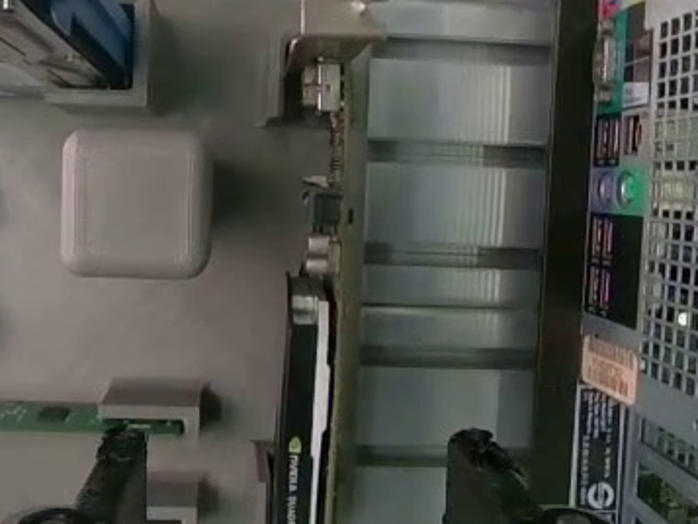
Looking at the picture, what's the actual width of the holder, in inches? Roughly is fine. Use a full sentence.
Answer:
For the holder, the width is 1in.
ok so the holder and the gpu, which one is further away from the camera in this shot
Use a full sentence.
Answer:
In this photo, of the holder and the gpu, the more distant one is the gpu.
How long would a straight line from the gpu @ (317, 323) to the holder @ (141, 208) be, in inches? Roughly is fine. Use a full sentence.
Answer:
Taking depth into account, the gpu and the holder are 3in apart.
